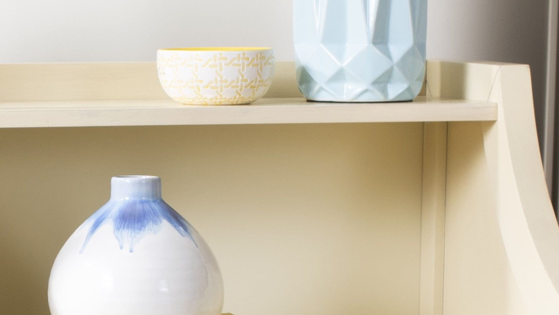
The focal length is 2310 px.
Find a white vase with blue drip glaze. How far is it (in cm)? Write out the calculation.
Pixel: (135, 274)
Edges: (51, 270), (220, 277)
Size in pixels = √((220 − 51)² + (277 − 270)²) = 169 px
Physical size ≈ 13.0 cm
Distance = focal length × physical size / size in pixels = 2310 × 13.0 / 169 = 177.7 cm
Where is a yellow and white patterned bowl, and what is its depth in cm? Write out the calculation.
Pixel: (214, 73)
Edges: (156, 72), (272, 73)
Size in pixels = √((272 − 156)² + (73 − 72)²) = 116 px
Physical size ≈ 9.2 cm
Distance = focal length × physical size / size in pixels = 2310 × 9.2 / 116 = 183.2 cm
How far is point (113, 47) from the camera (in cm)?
206.7
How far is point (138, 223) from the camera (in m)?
1.766
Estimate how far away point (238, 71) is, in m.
1.841
